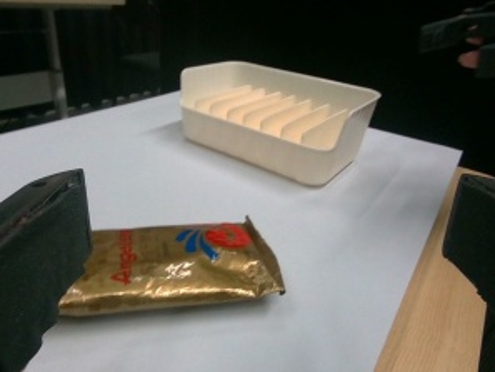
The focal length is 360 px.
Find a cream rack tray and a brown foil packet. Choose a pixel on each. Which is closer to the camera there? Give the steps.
Cream rack tray: pixel (285, 119), depth: about 44.7 cm
Brown foil packet: pixel (164, 267), depth: about 23.9 cm
Compare the depths: 23.9 < 44.7
Closer: brown foil packet
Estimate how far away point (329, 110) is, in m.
0.490
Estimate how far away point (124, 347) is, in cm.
21.5
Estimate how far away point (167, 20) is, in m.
1.560
